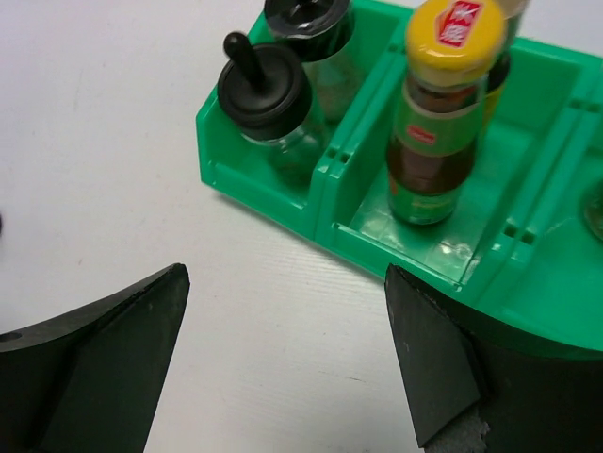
the yellow-capped bottle at (x=435, y=123) camera range (centimeters) ... 16.1
shallower of point (x=114, y=121) and point (x=380, y=191) ... point (x=380, y=191)
point (x=465, y=424) observed depth (centimeters) ... 7.7
